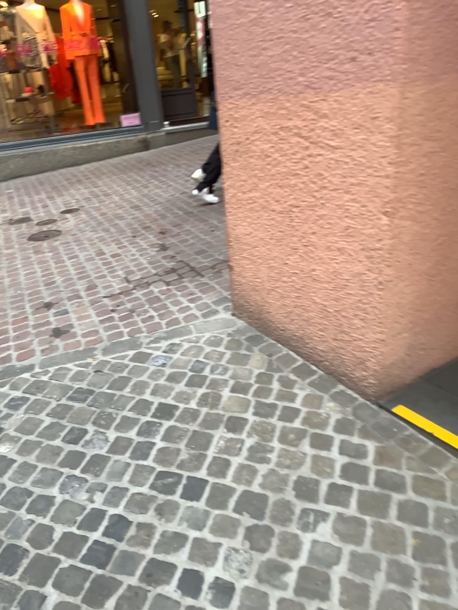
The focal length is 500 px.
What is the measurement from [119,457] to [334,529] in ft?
2.67

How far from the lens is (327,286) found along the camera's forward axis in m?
2.01

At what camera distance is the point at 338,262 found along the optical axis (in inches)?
75.5

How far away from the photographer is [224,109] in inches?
87.4

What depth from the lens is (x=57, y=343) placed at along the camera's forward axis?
2.65m

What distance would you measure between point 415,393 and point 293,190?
0.95m

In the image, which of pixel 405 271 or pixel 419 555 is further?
pixel 405 271

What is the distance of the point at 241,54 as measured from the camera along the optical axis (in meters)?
2.02

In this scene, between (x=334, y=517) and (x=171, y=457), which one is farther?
(x=171, y=457)

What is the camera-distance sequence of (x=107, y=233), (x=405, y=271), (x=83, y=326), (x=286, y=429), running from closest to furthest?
(x=405, y=271) < (x=286, y=429) < (x=83, y=326) < (x=107, y=233)

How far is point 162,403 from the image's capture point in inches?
84.0

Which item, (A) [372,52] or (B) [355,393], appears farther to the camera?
(B) [355,393]

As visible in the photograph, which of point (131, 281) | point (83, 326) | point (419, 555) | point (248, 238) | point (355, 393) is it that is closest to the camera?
point (419, 555)

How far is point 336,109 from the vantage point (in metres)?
1.71

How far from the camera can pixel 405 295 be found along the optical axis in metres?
1.86

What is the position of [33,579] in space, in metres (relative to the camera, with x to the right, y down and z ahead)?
(-0.58, 0.84, 1.51)

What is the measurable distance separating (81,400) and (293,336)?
983 mm

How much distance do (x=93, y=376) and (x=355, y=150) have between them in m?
1.51

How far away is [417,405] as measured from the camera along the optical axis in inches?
77.1

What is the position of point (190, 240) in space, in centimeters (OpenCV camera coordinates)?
(-28, -44, 386)

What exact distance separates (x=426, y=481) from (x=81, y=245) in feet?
10.5

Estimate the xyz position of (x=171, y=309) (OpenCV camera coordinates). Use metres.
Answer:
(-0.31, 0.06, 2.83)

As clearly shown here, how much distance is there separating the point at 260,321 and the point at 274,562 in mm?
1217
